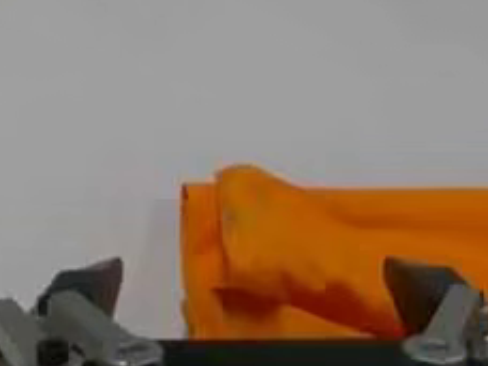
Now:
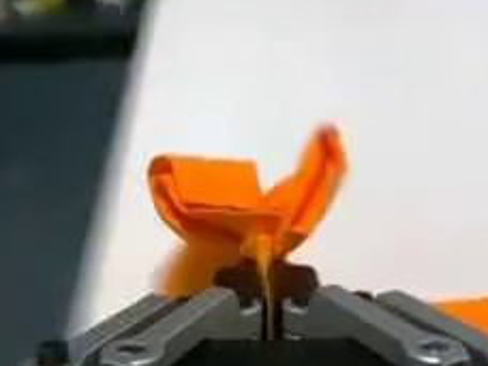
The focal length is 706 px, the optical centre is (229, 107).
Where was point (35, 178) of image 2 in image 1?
out of view
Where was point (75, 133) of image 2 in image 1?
out of view
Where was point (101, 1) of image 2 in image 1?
out of view
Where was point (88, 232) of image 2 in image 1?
out of view
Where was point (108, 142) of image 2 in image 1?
out of view
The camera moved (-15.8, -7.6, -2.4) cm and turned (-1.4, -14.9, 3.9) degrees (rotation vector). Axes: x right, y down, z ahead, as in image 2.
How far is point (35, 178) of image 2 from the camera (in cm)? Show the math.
Match in image 1: out of view, so can't triangulate
Depth by eye ≈ 164.7 cm
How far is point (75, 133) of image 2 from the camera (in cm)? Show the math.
Match in image 1: out of view, so can't triangulate
Depth by eye ≈ 176.1 cm
